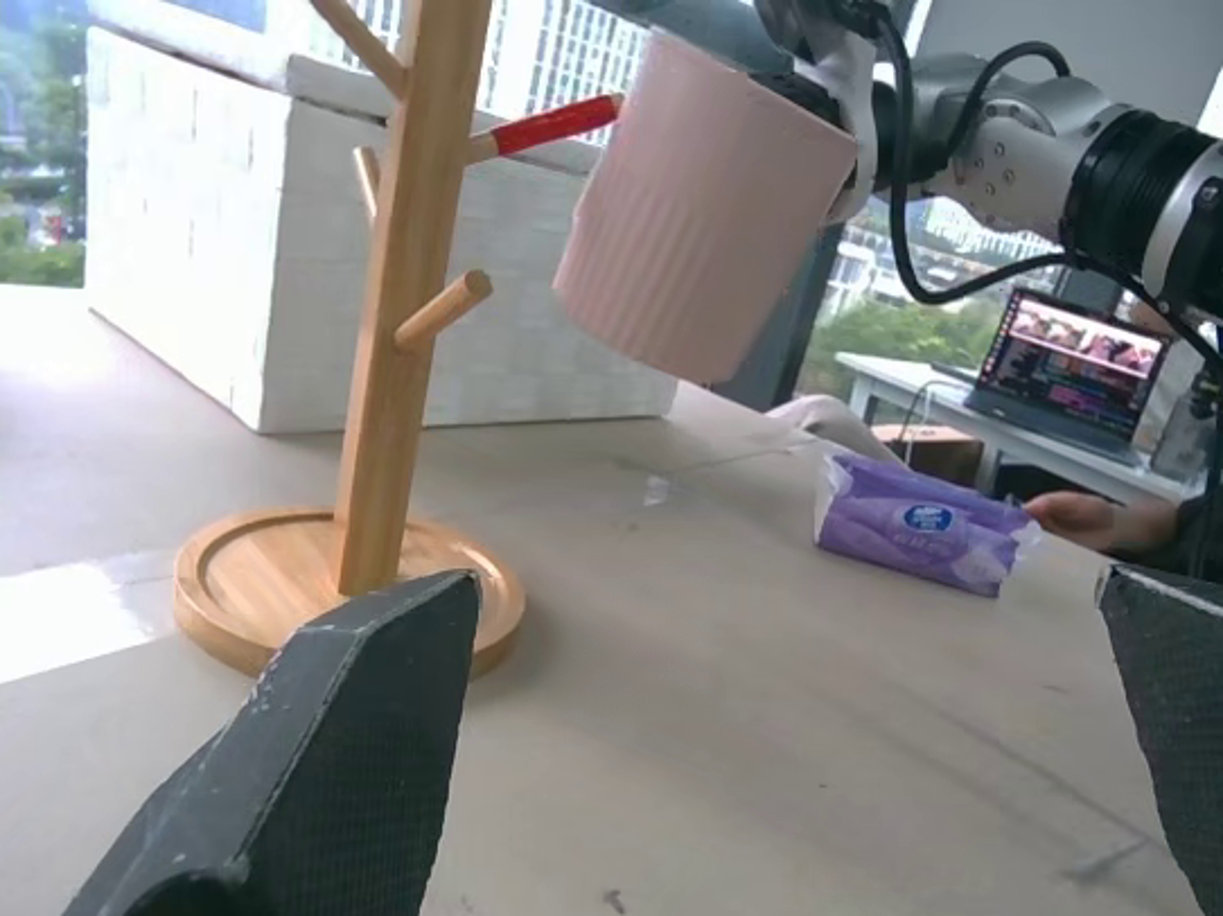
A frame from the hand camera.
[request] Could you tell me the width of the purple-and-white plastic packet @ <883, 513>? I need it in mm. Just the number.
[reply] 63
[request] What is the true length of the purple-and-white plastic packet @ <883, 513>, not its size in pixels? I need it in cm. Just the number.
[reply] 12.6
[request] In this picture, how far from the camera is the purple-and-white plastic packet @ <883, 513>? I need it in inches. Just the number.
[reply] 21.5
